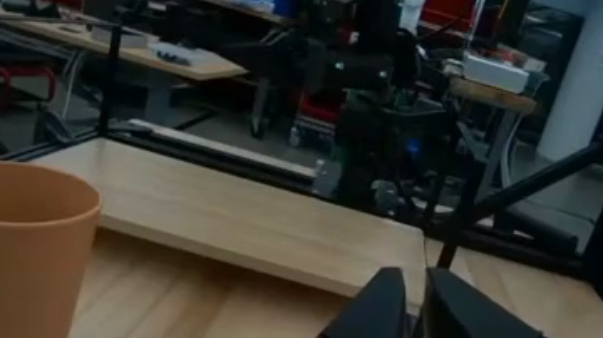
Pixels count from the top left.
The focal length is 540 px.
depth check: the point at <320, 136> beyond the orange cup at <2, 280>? yep
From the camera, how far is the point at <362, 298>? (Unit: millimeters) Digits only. 87
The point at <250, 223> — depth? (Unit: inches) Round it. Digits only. 21
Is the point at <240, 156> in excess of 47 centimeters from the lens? yep
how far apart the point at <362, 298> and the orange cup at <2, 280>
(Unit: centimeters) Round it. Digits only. 25
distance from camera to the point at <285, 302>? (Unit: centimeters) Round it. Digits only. 49
